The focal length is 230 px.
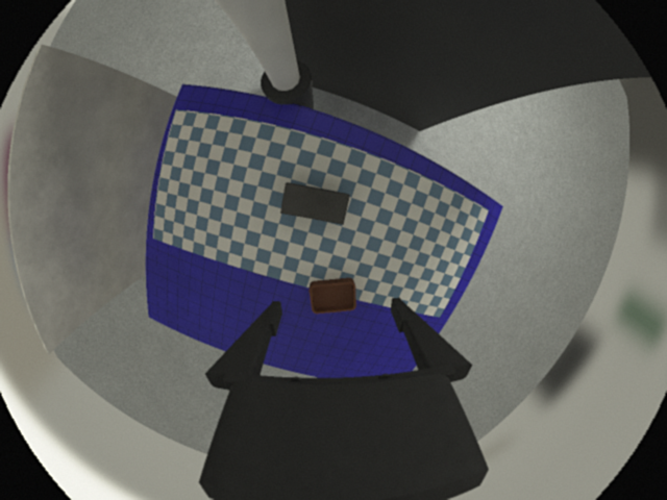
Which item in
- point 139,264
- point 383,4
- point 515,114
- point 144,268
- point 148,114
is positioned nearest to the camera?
point 383,4

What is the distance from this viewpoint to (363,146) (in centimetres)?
36.8

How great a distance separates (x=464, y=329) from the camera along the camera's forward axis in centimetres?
154.6

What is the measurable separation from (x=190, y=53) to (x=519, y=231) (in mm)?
2602

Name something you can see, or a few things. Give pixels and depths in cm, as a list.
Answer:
- block (315, 203): 36.3 cm
- tray (332, 295): 45.0 cm

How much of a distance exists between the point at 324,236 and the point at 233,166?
0.704 ft

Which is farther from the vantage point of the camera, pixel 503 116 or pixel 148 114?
pixel 503 116

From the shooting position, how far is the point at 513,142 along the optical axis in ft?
3.593

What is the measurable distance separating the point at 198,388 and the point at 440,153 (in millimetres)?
2748

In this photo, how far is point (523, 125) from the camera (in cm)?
105.2

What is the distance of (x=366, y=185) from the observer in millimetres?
389

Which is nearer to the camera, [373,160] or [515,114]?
[373,160]

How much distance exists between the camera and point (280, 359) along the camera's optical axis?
0.507 meters

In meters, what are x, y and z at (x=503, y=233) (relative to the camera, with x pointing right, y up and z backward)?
(1.234, 0.117, -1.304)

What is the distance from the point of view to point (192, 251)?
0.405 metres

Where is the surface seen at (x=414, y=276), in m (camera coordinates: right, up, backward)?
(0.171, -0.056, -0.453)

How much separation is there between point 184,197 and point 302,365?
18.64 inches

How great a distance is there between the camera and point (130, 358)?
1.507 metres
